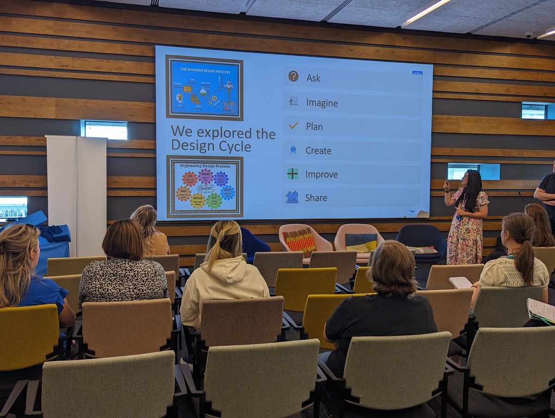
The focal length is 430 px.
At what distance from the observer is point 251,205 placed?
6082 mm

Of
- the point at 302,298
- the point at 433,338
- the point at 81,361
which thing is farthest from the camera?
the point at 302,298

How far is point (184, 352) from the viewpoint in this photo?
3.38m

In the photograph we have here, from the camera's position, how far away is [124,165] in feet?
18.6

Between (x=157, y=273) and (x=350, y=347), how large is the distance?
4.04ft

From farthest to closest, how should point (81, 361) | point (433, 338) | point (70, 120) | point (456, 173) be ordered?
point (456, 173) → point (70, 120) → point (433, 338) → point (81, 361)

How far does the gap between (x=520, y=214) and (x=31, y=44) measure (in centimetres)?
561

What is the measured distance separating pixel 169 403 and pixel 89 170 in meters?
4.27

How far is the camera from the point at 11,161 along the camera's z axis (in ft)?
17.5

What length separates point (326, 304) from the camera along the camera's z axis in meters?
2.39

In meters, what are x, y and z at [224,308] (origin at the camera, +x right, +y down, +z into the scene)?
(-0.27, 0.50, 2.18)

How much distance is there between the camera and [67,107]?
5426 mm

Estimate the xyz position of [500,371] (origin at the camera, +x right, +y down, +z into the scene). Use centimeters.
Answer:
(95, 69, 182)

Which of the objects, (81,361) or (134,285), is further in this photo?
(134,285)

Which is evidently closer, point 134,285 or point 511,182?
point 134,285

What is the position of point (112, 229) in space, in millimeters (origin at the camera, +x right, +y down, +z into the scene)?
(-916, 114, 2383)

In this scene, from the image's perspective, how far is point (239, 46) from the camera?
19.4 feet

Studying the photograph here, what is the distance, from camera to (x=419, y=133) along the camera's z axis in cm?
664

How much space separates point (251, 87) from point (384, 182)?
244 centimetres

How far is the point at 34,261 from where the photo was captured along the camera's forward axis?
2.14 m

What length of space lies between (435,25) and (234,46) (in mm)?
3008

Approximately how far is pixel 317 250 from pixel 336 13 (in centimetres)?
325

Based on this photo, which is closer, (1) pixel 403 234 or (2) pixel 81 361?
(2) pixel 81 361
